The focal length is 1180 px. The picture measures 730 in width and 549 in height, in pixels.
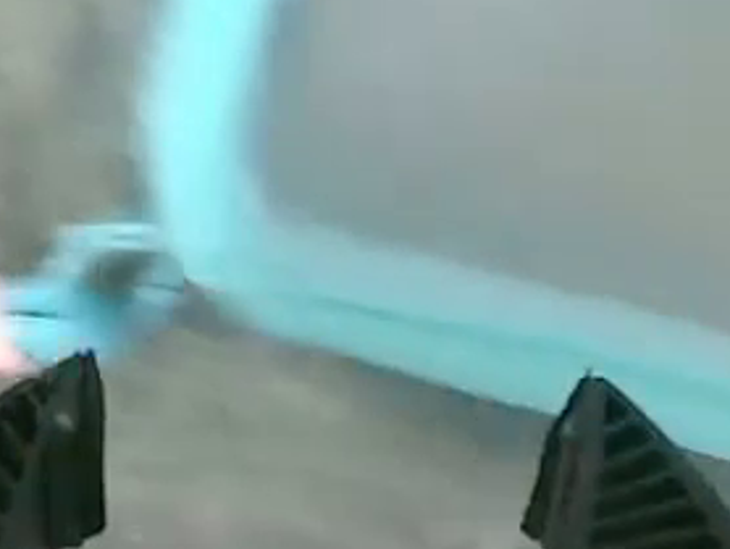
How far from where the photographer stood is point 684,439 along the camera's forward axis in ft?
0.618

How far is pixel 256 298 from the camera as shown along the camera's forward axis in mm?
181

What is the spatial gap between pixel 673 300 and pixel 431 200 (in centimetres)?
3.9

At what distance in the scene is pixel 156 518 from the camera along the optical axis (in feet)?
0.594

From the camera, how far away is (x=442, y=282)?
0.184 meters

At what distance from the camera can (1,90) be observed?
17.5 centimetres

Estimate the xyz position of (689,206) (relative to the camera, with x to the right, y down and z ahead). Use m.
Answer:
(0.049, -0.011, 0.188)

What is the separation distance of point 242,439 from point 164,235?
0.034 m

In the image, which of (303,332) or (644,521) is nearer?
(644,521)

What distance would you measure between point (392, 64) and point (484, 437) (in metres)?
0.059

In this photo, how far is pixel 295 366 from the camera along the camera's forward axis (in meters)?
0.182

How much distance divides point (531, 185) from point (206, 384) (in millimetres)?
58

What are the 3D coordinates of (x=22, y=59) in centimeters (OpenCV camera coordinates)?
(-5.2, -3.3, 17.6)

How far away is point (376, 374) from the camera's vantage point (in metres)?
0.184

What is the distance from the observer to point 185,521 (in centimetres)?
18.2

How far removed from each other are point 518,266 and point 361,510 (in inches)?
1.75

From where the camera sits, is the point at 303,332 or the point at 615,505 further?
the point at 303,332

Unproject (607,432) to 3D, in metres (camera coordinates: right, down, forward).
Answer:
(0.026, 0.017, 0.132)

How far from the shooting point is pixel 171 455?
0.181m

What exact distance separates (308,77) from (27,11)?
44 millimetres
